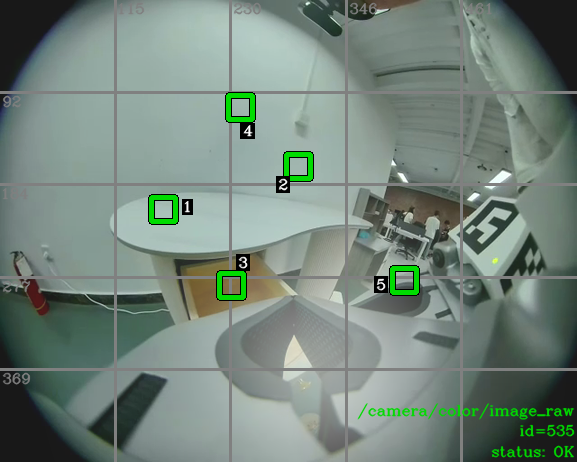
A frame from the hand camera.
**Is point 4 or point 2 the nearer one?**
point 4

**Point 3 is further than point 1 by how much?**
119 millimetres

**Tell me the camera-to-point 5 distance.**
124 millimetres

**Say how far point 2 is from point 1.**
846 millimetres

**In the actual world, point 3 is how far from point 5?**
433 millimetres

